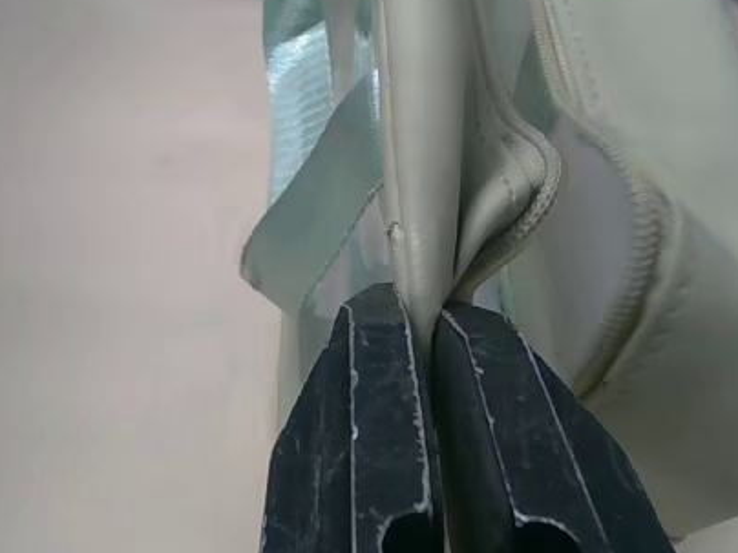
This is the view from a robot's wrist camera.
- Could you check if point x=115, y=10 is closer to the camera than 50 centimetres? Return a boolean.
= true
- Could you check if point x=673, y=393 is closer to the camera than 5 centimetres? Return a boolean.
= false
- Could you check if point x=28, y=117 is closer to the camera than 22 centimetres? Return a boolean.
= false
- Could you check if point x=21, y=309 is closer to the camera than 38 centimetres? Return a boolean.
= true
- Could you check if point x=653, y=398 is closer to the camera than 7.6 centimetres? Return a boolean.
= false
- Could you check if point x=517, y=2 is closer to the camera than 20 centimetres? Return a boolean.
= true
